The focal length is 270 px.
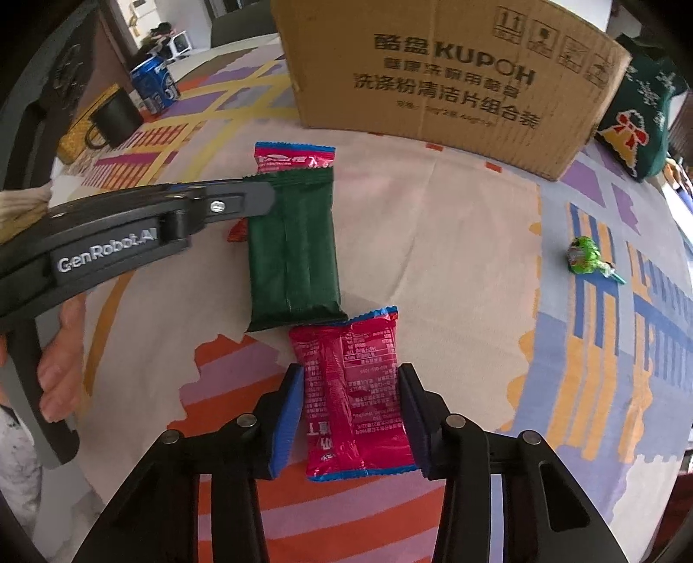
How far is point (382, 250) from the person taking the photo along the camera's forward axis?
151 mm

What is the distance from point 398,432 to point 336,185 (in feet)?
0.505

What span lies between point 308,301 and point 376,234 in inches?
2.31

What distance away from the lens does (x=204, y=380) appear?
0.132 meters

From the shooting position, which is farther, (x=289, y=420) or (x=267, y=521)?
(x=267, y=521)

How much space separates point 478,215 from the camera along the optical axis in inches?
6.11

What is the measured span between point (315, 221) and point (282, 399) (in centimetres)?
8.8

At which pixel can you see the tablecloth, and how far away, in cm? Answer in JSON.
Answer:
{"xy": [455, 243], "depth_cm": 15.0}

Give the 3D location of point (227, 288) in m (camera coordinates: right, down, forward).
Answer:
(-0.075, -0.006, 0.151)

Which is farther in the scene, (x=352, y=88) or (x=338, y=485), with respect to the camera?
(x=352, y=88)

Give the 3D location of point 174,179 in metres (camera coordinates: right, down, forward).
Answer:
(-0.170, -0.115, 0.198)

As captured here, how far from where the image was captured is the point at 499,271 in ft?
0.463

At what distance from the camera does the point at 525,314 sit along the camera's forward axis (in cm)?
13.1

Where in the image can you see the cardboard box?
(451,74)

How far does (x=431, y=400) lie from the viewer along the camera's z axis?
82mm

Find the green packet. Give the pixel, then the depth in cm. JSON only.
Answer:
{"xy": [293, 247], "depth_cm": 12.9}

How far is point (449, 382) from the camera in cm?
12.3

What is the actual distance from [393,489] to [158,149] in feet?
1.325

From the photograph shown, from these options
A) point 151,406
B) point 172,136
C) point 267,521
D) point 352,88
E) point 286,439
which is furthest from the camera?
point 172,136

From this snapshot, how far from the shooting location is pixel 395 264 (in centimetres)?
14.7
